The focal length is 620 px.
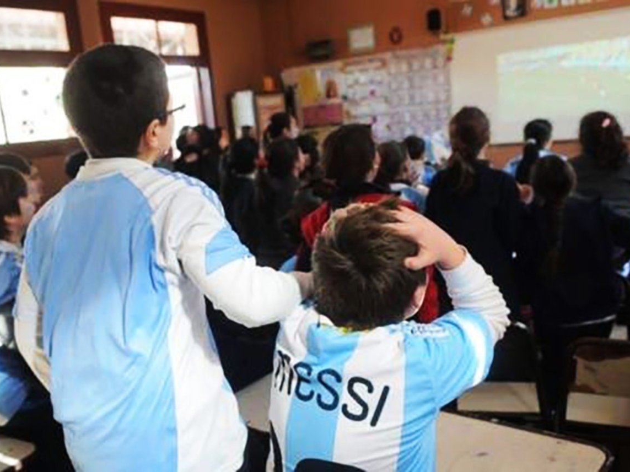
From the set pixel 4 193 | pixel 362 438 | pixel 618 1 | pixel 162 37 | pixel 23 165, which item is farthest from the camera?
pixel 162 37

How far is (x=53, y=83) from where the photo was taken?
17.3 feet

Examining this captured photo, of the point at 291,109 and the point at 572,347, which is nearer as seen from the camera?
the point at 572,347

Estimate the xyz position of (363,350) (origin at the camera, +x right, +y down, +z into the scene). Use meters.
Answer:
(0.08, 0.18, 0.97)

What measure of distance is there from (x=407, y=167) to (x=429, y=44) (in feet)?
12.2

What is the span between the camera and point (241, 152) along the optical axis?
132 inches

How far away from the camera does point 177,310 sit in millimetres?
1001

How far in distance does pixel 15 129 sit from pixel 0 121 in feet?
0.43

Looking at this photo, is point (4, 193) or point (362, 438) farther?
point (4, 193)

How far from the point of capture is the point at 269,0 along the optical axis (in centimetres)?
748

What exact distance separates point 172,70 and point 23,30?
1.74 meters

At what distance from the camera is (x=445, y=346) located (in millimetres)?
1006

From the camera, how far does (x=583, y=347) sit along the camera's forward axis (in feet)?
7.12

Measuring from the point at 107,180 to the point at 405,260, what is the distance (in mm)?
481

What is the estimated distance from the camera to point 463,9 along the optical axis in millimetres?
6130

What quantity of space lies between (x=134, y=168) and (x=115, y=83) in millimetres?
132

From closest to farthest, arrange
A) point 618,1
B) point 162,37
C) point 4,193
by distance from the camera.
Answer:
point 4,193, point 618,1, point 162,37

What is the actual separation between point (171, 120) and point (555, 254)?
179cm

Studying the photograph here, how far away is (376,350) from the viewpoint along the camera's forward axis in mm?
971

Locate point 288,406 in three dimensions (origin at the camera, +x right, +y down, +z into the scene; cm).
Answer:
(-4, 28, 103)

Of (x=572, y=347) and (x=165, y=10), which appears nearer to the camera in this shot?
(x=572, y=347)

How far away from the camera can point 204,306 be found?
3.55 ft

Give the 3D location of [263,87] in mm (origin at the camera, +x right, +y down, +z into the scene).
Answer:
(-615, -1775, 7464)
